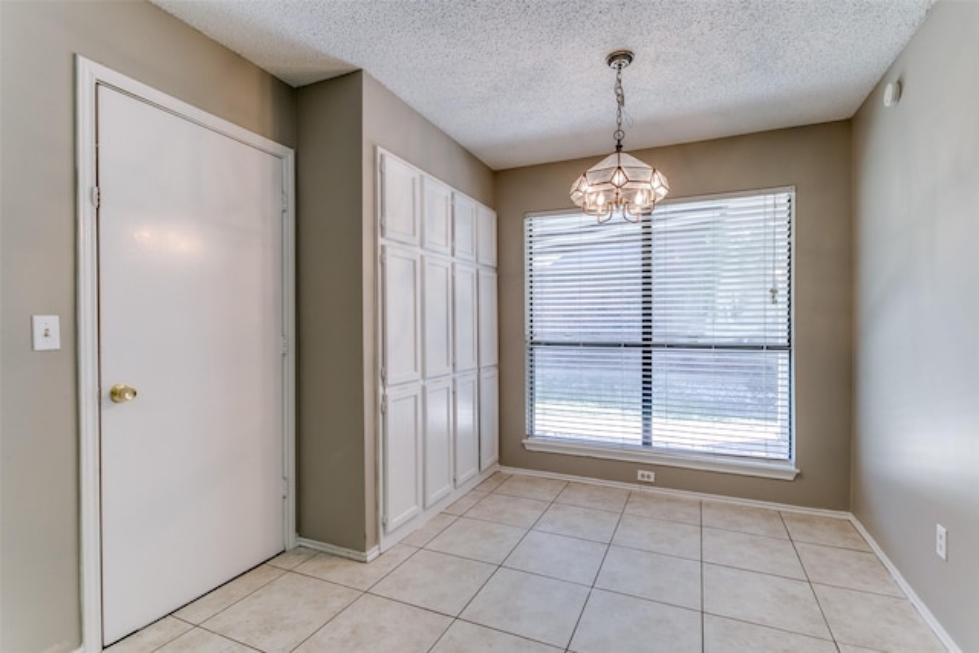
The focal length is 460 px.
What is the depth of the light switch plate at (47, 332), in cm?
164.1
